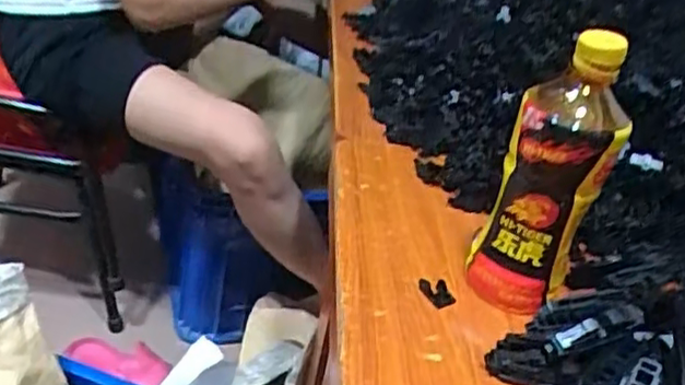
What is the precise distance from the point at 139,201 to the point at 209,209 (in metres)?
0.363

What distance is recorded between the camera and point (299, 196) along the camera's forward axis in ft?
3.506

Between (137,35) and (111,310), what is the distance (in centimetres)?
50.2

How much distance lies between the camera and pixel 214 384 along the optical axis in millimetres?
1075

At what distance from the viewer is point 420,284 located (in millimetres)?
536

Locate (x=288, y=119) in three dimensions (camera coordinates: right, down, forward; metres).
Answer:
(-0.113, -0.153, 1.548)

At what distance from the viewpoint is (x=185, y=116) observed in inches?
36.57

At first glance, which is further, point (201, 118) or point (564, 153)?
point (201, 118)

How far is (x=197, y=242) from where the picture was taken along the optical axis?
4.344 feet

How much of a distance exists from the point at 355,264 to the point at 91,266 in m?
0.921

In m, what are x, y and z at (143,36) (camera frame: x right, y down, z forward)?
(-0.300, -0.235, 1.106)

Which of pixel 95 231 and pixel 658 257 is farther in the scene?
pixel 95 231

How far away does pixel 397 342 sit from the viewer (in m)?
0.485

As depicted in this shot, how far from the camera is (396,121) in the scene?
29.25 inches

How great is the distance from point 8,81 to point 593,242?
909 millimetres

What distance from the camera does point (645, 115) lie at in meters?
0.644

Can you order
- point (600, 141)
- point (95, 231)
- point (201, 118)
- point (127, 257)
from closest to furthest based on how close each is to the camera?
point (600, 141) < point (201, 118) < point (95, 231) < point (127, 257)

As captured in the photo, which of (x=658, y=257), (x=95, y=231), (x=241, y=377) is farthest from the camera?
(x=95, y=231)

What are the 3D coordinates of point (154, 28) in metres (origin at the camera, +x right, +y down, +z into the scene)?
(-0.280, -0.243, 1.091)

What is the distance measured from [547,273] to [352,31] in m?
0.564

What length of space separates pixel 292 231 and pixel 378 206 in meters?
0.438

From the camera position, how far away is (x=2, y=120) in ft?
3.797

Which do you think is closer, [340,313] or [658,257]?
[340,313]
